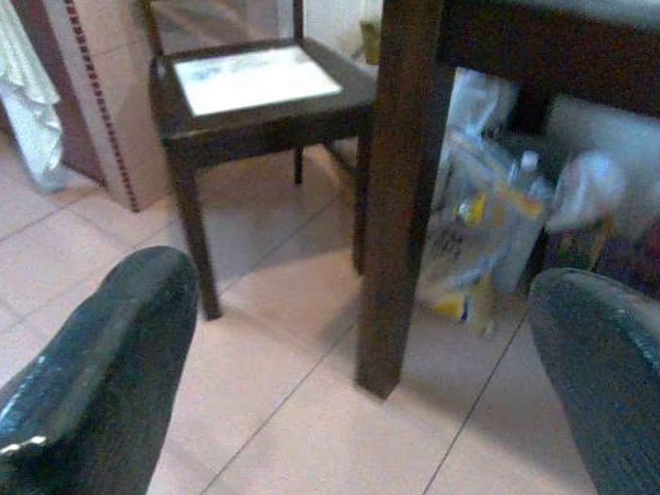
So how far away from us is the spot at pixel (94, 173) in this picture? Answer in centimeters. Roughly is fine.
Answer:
It's about 128 cm away.
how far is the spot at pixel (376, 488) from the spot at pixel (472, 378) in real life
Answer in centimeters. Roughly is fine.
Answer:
Estimated: 27 cm.
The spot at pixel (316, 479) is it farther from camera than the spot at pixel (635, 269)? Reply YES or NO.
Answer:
NO
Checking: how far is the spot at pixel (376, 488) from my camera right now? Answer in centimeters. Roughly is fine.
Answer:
Estimated at 80 cm.
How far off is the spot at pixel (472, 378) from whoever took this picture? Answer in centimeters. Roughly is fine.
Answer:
About 95 cm.
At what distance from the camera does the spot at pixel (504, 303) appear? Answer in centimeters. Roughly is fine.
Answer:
Approximately 109 cm.
